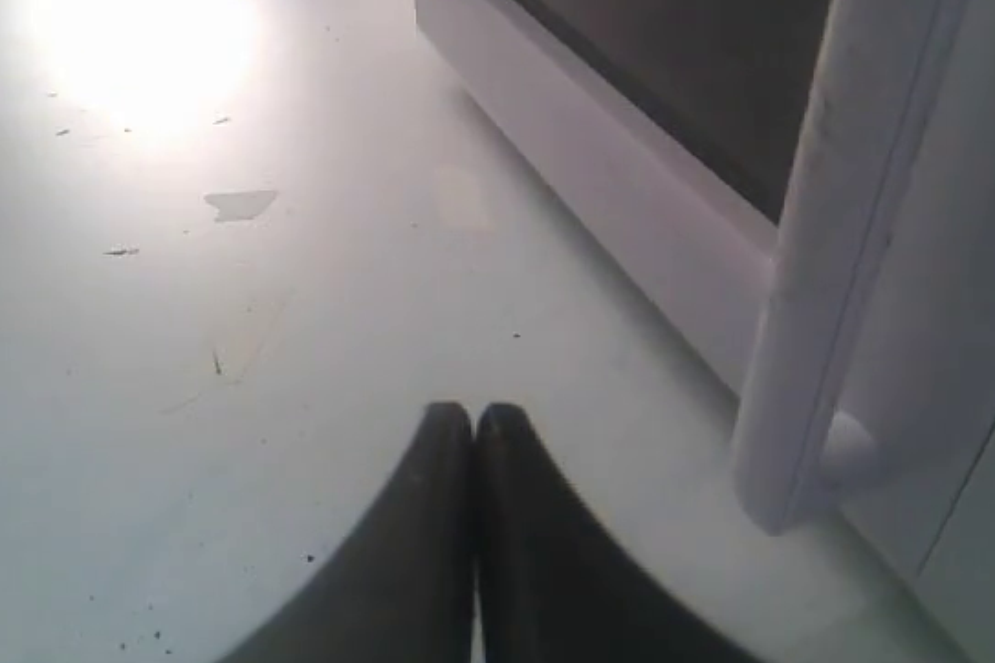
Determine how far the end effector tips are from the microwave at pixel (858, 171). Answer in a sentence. The distance separating the microwave at pixel (858, 171) from the fingertips is 88 millimeters.
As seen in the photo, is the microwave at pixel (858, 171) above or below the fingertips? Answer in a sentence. The microwave at pixel (858, 171) appears above the fingertips in the photo.
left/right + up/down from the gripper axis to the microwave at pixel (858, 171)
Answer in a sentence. The alignment correction needed for the microwave at pixel (858, 171) in the gripper's frame is 67 millimeters to the right and 28 millimeters up.
